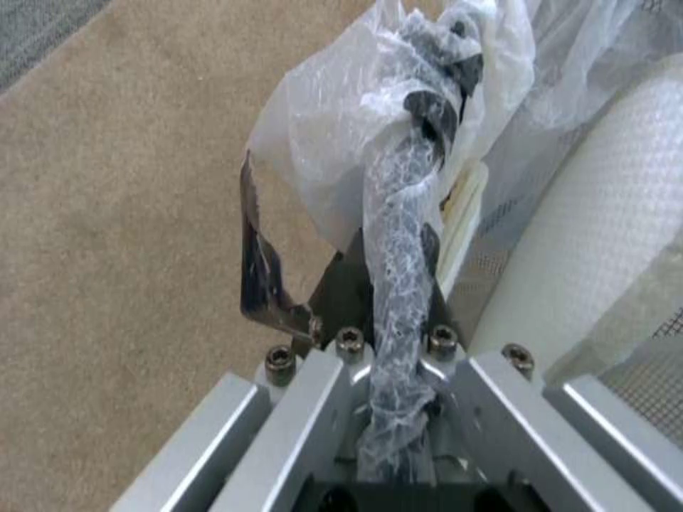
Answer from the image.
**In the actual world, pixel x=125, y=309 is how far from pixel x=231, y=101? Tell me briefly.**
Looks like 24.0 cm.

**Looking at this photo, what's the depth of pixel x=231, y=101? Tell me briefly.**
About 47.0 cm from the camera.

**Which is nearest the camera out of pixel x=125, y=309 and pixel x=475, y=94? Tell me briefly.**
Pixel x=475, y=94 sits closer.

